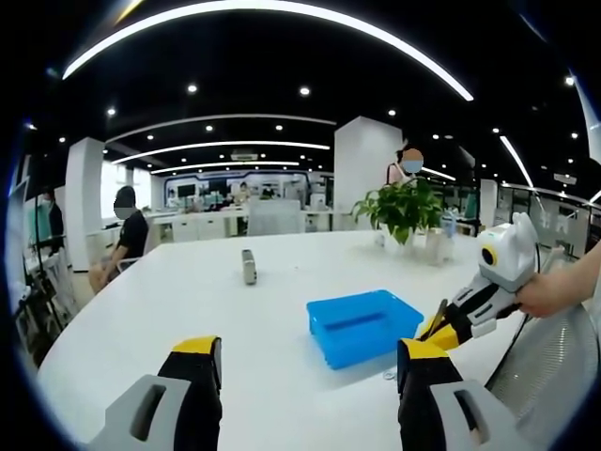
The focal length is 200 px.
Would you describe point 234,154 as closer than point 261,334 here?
No

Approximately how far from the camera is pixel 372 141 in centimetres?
287.9

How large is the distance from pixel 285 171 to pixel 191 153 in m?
2.780

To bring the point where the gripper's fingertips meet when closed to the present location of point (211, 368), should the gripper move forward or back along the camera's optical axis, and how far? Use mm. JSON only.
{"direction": "back", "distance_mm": 47}

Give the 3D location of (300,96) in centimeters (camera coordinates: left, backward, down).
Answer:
(17.8, -256.4, -240.5)

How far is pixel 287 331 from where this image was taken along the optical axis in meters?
0.329

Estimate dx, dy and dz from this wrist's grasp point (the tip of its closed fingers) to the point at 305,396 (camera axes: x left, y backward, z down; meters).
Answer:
(0.010, -0.077, 0.130)

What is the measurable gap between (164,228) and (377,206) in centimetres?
337.7

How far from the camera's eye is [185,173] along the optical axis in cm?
460.2

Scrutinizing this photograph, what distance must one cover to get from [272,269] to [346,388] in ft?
1.529

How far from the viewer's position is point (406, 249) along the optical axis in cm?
79.1

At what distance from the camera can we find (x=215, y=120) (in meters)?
3.053

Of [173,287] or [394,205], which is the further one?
[394,205]

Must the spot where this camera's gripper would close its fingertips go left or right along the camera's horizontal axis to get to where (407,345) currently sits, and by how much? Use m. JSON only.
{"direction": "right", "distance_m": 0.053}

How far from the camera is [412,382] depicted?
6.4 centimetres

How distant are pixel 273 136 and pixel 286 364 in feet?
16.544

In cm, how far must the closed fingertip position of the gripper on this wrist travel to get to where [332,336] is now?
22.0

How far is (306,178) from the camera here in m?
4.917

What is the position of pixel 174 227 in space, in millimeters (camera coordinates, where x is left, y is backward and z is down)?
(1813, -2170, -218)

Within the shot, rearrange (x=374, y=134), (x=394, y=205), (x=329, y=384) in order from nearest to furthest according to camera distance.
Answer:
(x=329, y=384)
(x=394, y=205)
(x=374, y=134)

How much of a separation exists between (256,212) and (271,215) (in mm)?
133

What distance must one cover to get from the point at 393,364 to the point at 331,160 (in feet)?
16.935

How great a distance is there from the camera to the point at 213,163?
181.11 inches

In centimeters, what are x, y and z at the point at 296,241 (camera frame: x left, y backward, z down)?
(7.4, -100.3, -1.1)

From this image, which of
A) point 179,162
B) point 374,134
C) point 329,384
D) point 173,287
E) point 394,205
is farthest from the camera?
point 179,162

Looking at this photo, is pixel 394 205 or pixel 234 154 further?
pixel 234 154

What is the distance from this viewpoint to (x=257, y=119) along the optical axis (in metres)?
3.386
